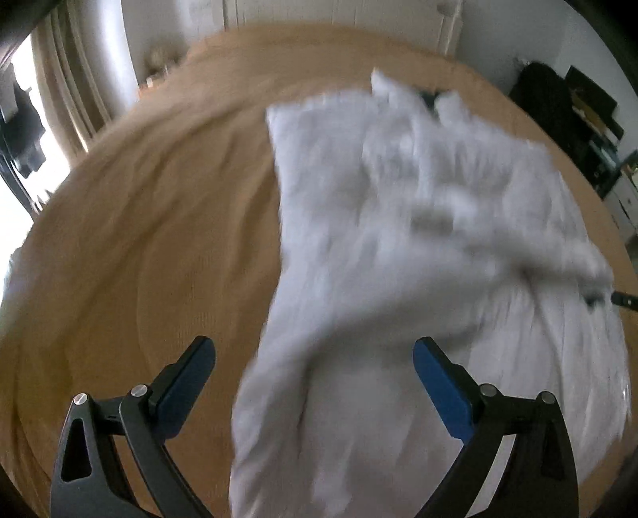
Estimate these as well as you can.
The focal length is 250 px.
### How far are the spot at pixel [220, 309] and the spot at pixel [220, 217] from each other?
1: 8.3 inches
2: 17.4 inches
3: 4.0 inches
3

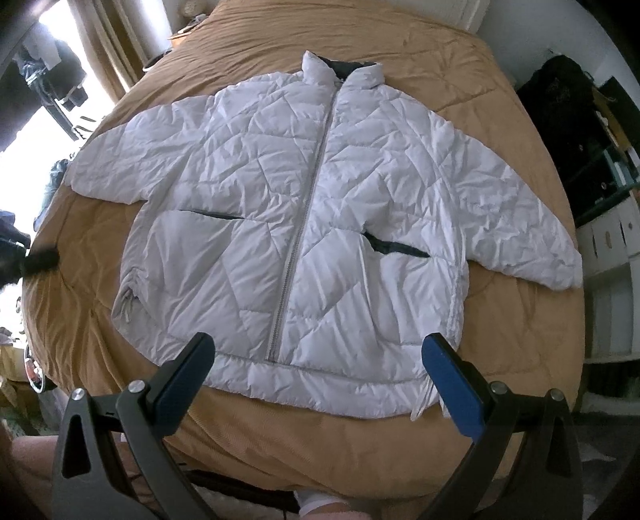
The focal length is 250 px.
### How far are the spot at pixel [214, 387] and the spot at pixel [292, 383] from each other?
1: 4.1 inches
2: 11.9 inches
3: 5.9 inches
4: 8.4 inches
1

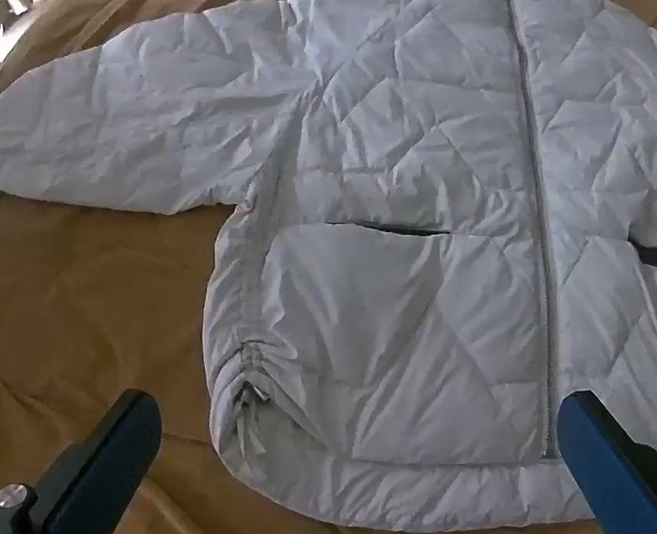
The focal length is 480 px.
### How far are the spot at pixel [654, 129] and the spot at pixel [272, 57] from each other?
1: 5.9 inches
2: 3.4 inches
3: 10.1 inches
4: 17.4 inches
4

